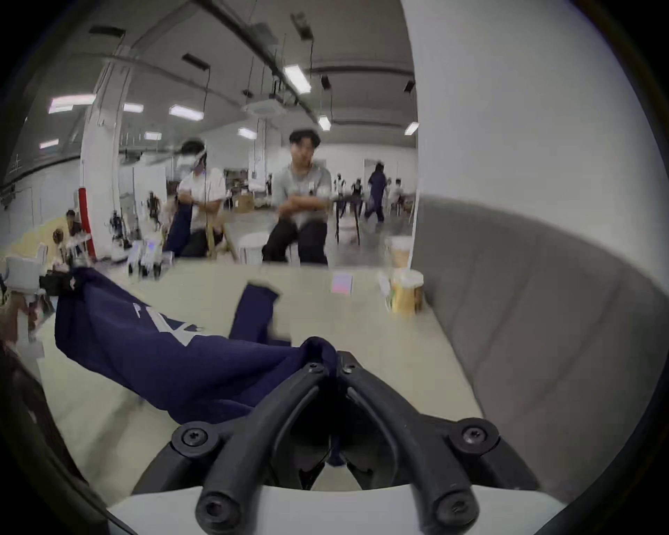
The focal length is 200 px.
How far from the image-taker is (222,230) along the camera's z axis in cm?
135.5

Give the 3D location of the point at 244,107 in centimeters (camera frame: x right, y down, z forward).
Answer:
(-245.8, -435.9, 385.4)

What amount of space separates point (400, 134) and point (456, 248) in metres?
8.809

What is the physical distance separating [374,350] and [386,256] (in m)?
2.203

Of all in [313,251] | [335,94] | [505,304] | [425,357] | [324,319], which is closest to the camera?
[505,304]

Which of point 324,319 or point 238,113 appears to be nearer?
point 324,319

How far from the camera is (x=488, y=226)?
32.7 cm

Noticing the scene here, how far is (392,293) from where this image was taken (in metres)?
0.623

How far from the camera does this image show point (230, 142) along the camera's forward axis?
24.002 feet

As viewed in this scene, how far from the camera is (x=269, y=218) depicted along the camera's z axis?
554.9 centimetres

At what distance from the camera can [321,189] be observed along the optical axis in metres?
1.344

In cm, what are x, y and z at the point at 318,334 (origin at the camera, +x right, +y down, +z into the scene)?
(-4.2, 17.9, 51.0)

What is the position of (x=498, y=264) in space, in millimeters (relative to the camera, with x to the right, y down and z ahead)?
(313, -7, 295)

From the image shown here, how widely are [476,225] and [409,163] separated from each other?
8.635 meters

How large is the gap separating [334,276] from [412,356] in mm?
501

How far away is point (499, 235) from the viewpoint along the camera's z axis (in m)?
0.292

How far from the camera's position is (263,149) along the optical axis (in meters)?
7.470

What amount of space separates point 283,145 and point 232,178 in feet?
9.412

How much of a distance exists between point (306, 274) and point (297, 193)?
71.4cm

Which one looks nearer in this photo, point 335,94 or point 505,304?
point 505,304

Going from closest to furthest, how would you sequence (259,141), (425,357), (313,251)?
(425,357) < (313,251) < (259,141)

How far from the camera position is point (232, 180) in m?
8.039

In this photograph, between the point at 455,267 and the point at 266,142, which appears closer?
the point at 455,267
